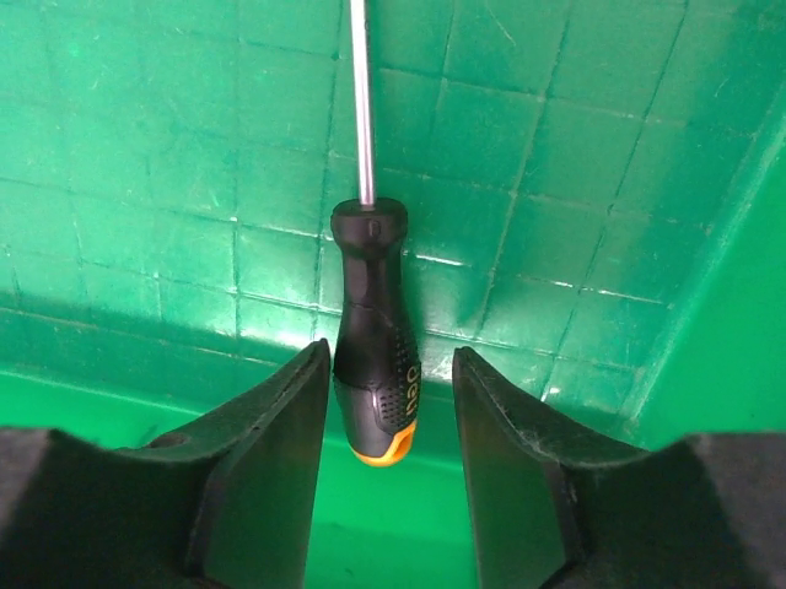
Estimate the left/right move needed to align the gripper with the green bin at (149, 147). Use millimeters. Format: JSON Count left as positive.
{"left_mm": 72}
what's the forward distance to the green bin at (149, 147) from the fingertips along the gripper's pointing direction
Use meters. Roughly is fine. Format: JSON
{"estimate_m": 0.04}
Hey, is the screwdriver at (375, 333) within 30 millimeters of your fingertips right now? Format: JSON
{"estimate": true}
